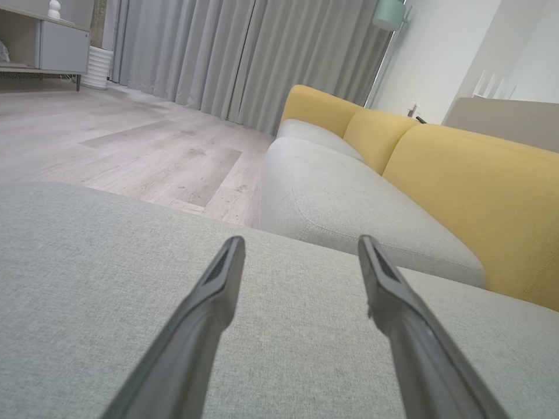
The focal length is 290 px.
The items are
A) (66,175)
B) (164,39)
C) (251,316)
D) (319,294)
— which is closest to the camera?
(251,316)

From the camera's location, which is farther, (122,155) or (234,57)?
(234,57)

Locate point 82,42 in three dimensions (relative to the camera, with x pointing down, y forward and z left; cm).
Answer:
(-130.7, 230.6, 153.5)

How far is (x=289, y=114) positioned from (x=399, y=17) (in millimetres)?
1404

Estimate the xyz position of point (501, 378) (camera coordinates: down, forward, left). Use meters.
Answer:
(0.169, 0.254, -0.221)

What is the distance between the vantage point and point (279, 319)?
252mm

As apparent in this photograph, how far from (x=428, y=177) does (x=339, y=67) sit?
8.731 ft

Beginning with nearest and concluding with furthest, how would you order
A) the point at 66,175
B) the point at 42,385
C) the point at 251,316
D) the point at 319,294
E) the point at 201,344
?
the point at 201,344
the point at 42,385
the point at 251,316
the point at 319,294
the point at 66,175

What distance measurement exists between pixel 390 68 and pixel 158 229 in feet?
10.830

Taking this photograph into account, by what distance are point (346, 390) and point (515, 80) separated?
6.927ft

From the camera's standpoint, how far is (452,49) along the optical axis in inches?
73.28

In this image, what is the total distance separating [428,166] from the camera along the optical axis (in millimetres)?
1215

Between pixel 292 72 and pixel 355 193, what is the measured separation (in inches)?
118.63

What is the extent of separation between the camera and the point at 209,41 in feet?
10.760

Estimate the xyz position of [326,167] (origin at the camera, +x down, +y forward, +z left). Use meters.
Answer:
(-0.151, 1.023, -0.171)

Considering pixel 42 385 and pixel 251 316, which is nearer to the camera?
pixel 42 385

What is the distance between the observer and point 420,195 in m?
1.193

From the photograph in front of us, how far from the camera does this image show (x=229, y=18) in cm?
319.4

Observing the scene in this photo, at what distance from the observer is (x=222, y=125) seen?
10.428ft

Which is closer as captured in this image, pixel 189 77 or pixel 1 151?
pixel 1 151

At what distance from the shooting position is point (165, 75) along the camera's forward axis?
3.411m

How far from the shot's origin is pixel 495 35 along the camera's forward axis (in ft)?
5.064

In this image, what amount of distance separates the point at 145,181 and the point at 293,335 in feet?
4.125
